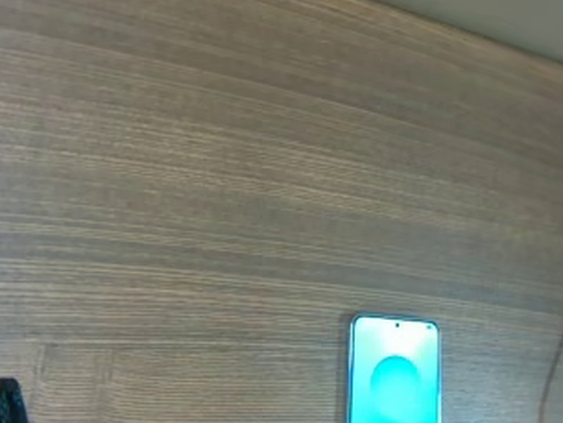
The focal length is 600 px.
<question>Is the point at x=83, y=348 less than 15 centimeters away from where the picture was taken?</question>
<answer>no</answer>
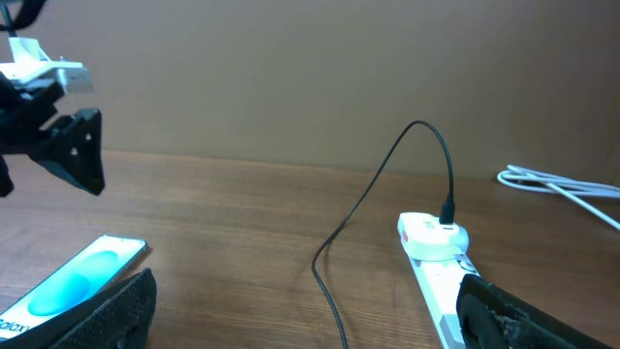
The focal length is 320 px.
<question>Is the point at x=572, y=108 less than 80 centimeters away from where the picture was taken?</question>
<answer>yes</answer>
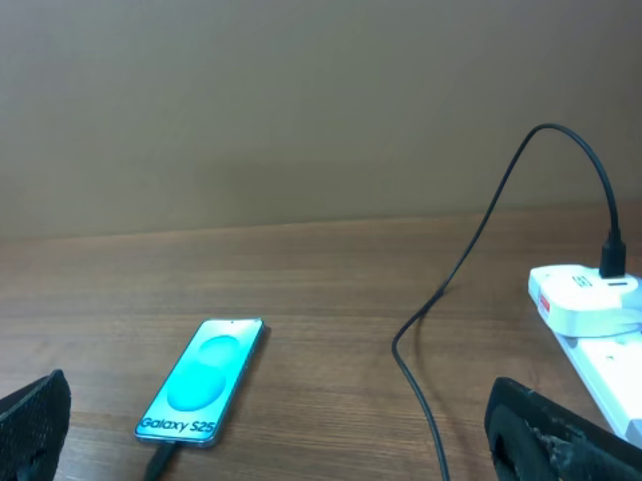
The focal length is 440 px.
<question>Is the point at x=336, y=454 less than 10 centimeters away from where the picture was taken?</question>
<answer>no</answer>
